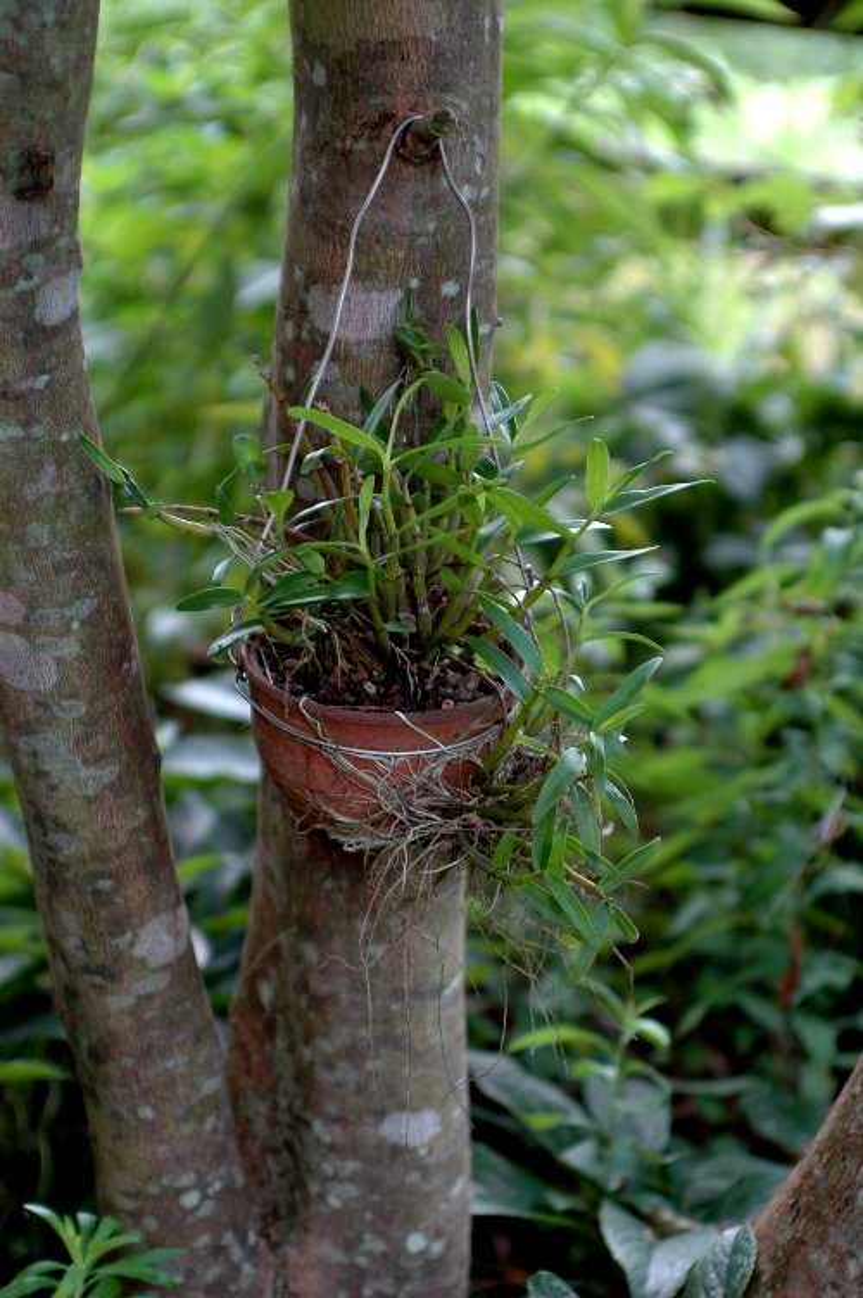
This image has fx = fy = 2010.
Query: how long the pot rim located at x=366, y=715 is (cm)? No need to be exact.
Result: ~15 centimetres
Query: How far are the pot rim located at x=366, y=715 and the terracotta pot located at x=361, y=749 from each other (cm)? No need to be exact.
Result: ~2 centimetres
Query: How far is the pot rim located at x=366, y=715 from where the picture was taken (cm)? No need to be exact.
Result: ~114 centimetres
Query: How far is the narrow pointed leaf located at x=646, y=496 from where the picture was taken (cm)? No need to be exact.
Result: ~113 centimetres
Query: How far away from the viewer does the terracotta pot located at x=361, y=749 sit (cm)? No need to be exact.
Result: ~115 centimetres
